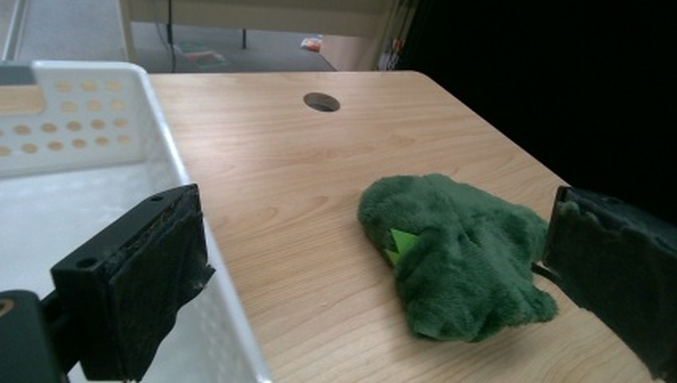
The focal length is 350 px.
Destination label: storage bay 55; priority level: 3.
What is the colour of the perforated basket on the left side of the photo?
White.

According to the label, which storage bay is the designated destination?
Storage bay 55.

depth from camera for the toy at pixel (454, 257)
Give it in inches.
9.3 inches.

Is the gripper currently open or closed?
It is open.

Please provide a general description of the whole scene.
A soft, furry item rests on a wood-grain tabletop, with a plastic basket to its left. Two dark gripper fingers extend into view from either side. A round hole is visible in the tabletop, and part of the floor can be seen beyond it.

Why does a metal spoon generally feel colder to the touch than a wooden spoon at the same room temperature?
Metal conducts heat away from the skin more quickly than wood does.

